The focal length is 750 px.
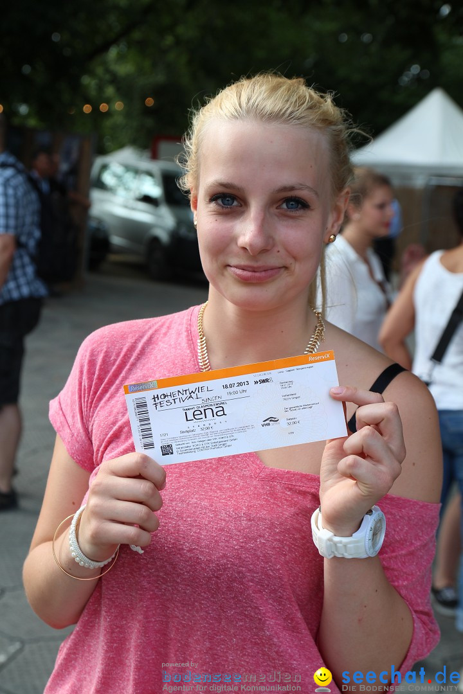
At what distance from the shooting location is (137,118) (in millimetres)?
22031

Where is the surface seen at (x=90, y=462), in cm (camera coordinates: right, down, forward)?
(-30, 25, 162)

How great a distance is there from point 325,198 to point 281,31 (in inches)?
834

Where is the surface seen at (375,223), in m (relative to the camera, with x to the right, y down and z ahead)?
(0.83, -0.72, 4.37)

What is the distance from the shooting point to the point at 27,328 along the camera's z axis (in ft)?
16.0

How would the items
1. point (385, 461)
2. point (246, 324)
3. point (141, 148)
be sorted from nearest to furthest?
point (385, 461), point (246, 324), point (141, 148)

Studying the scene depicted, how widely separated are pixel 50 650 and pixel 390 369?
2.53m

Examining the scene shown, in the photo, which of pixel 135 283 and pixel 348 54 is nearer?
pixel 135 283

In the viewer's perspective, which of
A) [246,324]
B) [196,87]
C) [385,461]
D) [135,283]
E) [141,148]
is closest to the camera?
[385,461]

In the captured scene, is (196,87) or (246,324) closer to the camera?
(246,324)

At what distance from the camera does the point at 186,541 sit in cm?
149

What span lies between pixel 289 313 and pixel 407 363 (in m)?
2.56

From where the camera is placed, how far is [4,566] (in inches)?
158

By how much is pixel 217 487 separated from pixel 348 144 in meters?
0.86

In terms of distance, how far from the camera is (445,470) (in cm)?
371

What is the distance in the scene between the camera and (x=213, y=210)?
1521 mm

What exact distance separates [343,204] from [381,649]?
3.09ft

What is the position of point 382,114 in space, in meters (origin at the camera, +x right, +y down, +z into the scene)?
(4.90, -7.54, 24.36)

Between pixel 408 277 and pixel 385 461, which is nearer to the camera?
pixel 385 461

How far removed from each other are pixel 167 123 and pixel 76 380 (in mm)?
21388

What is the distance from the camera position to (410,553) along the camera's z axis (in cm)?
148

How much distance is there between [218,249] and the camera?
1.51 metres

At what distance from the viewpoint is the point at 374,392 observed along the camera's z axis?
137 centimetres
